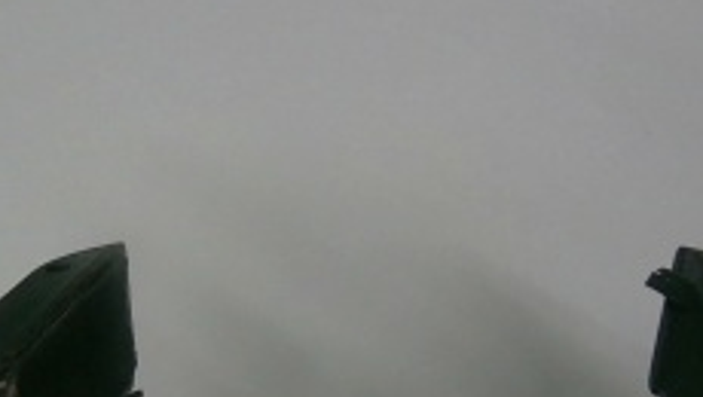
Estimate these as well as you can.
Is distance camera to point (325, 230) smaller than 8 centimeters?
a. Yes b. No
Answer:
b
Compute the norm of the vector from point (576, 129) to point (218, 117).
a. 7.4 centimeters b. 11.4 centimeters
Answer:
b
Does the gap between the lens and point (334, 248) exceed 40 centimeters?
a. No b. Yes
Answer:
a
Which is the closer of the two, point (218, 117) or point (521, 309)?
a. point (521, 309) b. point (218, 117)
Answer:
a
Please compute the straight-line distance between point (521, 309) and point (334, 248).
a. 7.6 centimeters b. 5.4 centimeters c. 10.6 centimeters d. 3.8 centimeters
Answer:
b
Camera-to-point (117, 187) range?
a. 37.5 centimeters b. 20.1 centimeters
Answer:
b
